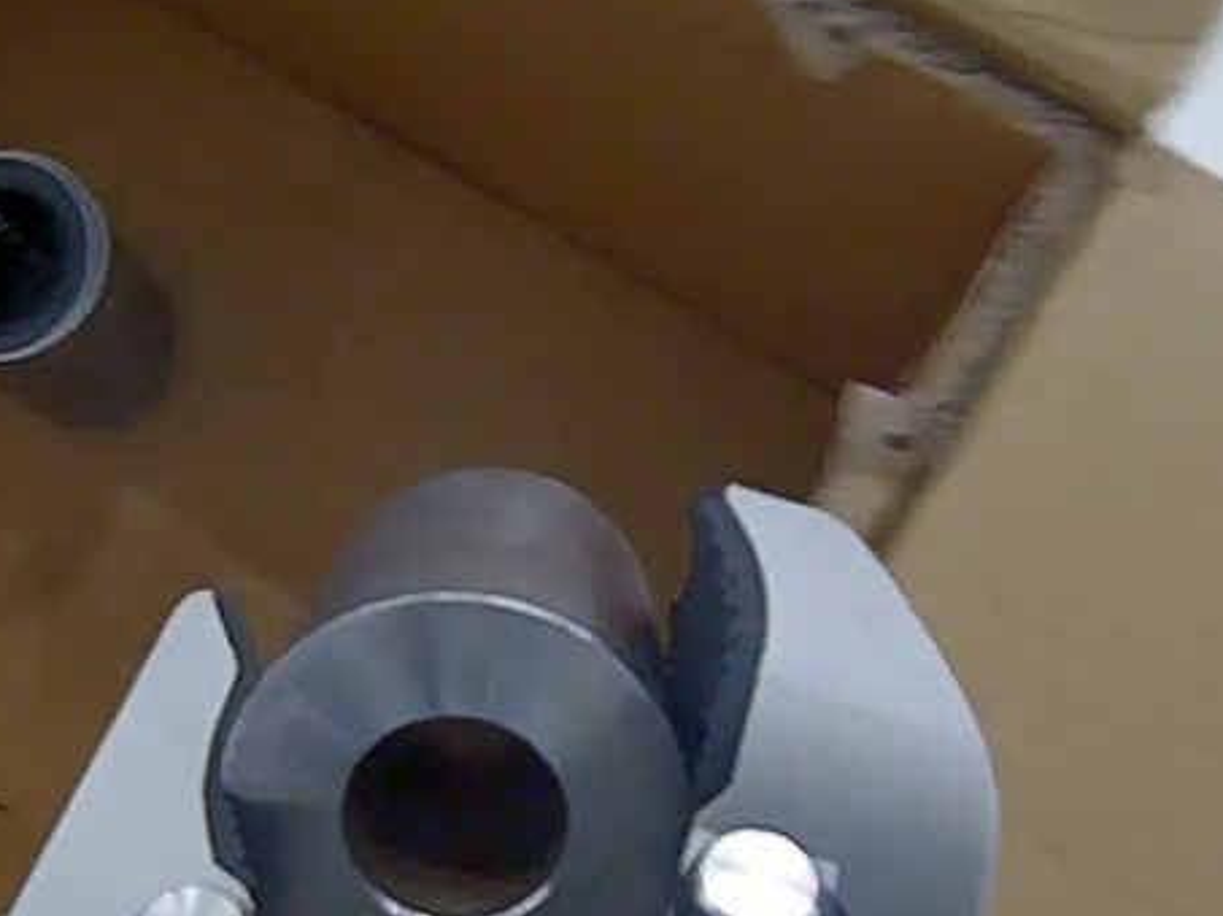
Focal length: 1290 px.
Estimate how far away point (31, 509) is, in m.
0.36
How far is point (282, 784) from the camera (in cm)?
10.1
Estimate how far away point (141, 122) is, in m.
0.37
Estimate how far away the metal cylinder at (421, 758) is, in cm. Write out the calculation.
Physical size ≈ 3.6 cm
Edge pixels: (220, 796), (666, 713)
Apparent size = √((666 - 220)² + (796 - 713)²) = 454 px
Depth = focal length × physical size / apparent size = 1290 × 3.6 / 454 = 10.2 cm
